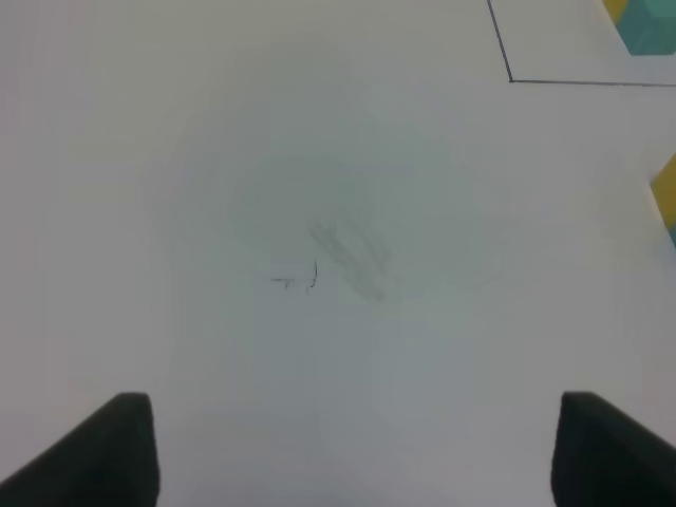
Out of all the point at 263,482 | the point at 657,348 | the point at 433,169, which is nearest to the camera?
the point at 263,482

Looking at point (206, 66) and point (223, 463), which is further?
point (206, 66)

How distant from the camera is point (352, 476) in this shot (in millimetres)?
322

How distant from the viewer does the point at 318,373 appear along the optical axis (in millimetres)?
350

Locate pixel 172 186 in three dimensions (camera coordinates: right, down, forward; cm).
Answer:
(-10.5, -4.1, 41.1)

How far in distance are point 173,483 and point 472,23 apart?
1.353ft

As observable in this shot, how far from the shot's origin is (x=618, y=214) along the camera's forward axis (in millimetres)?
429

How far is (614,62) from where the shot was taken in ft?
1.693

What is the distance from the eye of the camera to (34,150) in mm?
419

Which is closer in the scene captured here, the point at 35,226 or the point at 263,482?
the point at 263,482

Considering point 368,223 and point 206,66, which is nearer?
point 368,223

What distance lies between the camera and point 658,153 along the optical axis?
462mm

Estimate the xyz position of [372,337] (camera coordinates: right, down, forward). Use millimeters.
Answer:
(20, 50, 364)

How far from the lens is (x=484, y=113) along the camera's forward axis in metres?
0.471

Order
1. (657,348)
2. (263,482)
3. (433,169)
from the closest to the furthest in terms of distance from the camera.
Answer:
1. (263,482)
2. (657,348)
3. (433,169)

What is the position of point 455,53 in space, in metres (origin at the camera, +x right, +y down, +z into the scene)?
(0.093, -0.154, 0.505)

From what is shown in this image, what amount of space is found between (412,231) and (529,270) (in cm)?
7.6

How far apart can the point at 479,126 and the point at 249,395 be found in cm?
25.3

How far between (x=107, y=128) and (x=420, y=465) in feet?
0.963

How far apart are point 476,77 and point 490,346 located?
225 mm

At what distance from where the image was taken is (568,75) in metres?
0.504

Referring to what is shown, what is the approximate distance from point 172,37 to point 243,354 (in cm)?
26.7

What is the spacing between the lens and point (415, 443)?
1.095 ft
